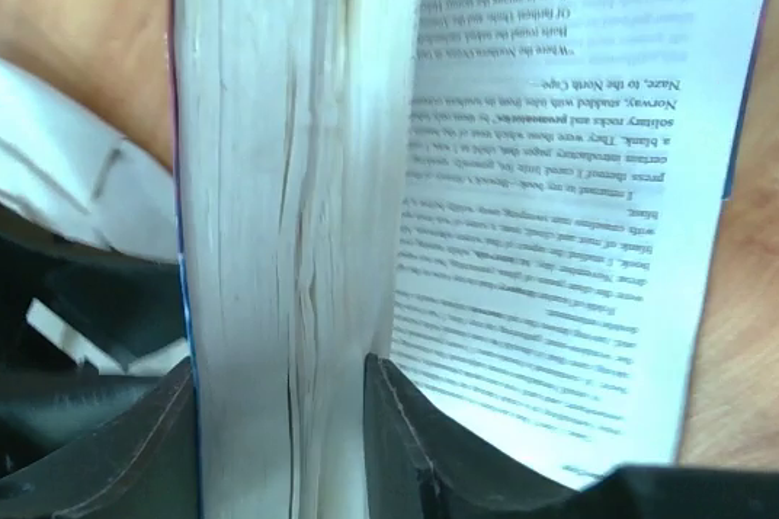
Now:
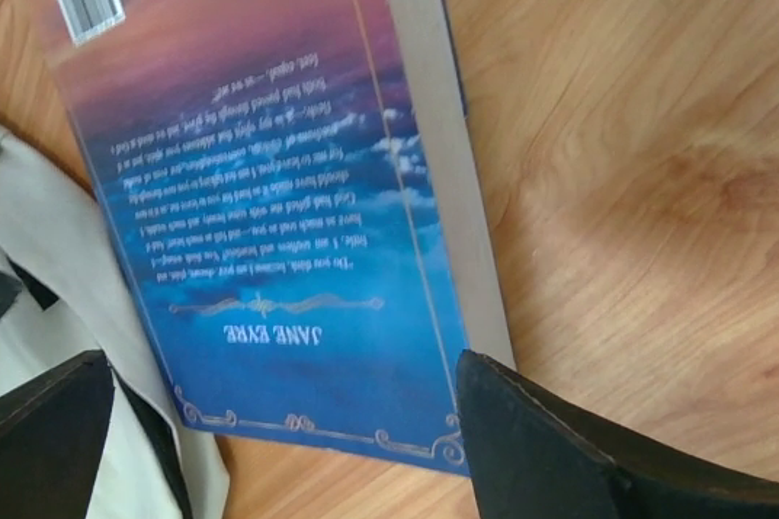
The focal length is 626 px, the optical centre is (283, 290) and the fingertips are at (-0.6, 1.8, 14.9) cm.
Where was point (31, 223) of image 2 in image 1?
[133, 218]
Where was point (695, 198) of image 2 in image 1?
out of view
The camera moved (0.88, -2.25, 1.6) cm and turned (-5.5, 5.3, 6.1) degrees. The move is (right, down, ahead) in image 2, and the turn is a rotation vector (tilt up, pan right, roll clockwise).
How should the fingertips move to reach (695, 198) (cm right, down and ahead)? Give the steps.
Match in image 1: out of view, so can't triangulate
Depth ~ 15.6 cm
Right of the camera = (x - centre x) * depth / focal length = (695 - 283) * 15.6 / 626 = 10.3 cm
Down from the camera = (y - centre y) * depth / focal length = (198 - 290) * 15.6 / 626 = -2.3 cm
Offset = (right, down, depth) - fingertips = (10.3, -2.3, 15.6) - (-0.6, 1.8, 14.9) = (10.9, -4.1, 0.7) cm
Between the fingers? no
